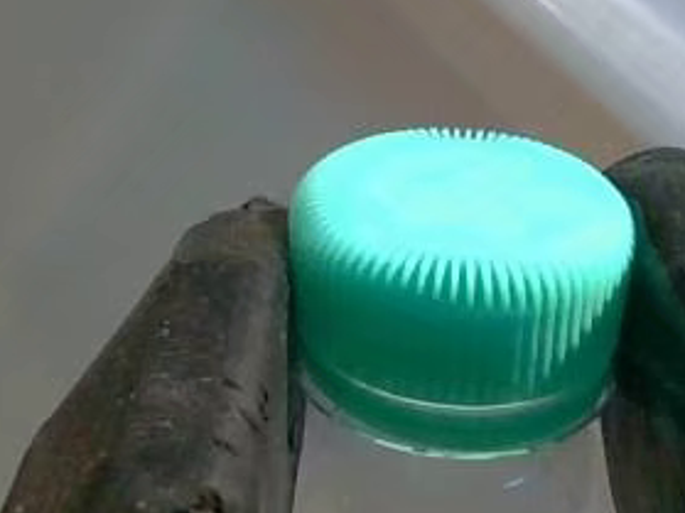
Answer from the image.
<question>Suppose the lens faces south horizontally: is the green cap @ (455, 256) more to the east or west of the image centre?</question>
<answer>west</answer>
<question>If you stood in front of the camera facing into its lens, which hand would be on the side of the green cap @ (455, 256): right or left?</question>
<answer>left</answer>
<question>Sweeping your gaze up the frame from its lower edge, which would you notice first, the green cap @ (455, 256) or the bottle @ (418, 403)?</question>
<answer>the bottle</answer>
